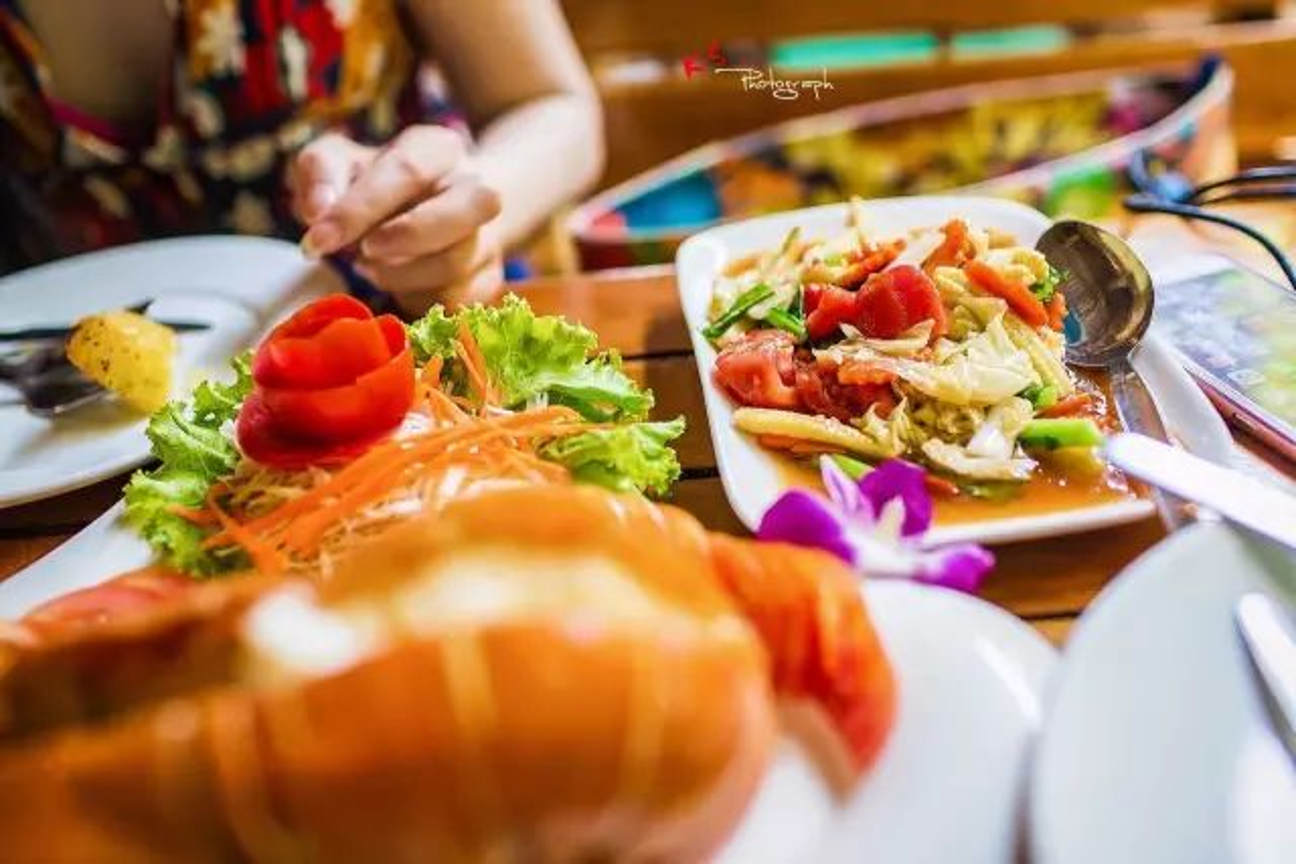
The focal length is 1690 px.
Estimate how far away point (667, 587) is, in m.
0.441
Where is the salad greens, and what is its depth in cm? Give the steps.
Location: (515, 377)
Opposite edges: (134, 474), (644, 389)
Span in the image = sqrt((644 - 134)^2 + (474 - 389)^2) = 517 px
Physical span ≈ 18.9 cm
Depth = focal length * physical span / span in the image = 1690 * 18.9 / 517 = 61.8 cm
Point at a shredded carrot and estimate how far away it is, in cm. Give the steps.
Location: (393, 472)
Opposite edges: (203, 545), (580, 415)
Span in the image = sqrt((580 - 203)^2 + (545 - 415)^2) = 399 px
Physical span ≈ 13.4 cm
Depth = focal length * physical span / span in the image = 1690 * 13.4 / 399 = 56.8 cm
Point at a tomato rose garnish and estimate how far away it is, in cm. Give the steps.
Location: (327, 385)
Opposite edges: (250, 456), (397, 320)
Span in the image = sqrt((397 - 250)^2 + (456 - 320)^2) = 200 px
Physical span ≈ 6.9 cm
Depth = focal length * physical span / span in the image = 1690 * 6.9 / 200 = 58.3 cm
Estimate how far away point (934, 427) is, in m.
0.611
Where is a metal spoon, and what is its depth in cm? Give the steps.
Location: (1108, 326)
Opposite edges: (1072, 221), (1173, 529)
Span in the image = sqrt((1173 - 1072)^2 + (529 - 221)^2) = 324 px
Physical span ≈ 12.4 cm
Depth = focal length * physical span / span in the image = 1690 * 12.4 / 324 = 64.7 cm
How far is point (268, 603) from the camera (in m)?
0.426
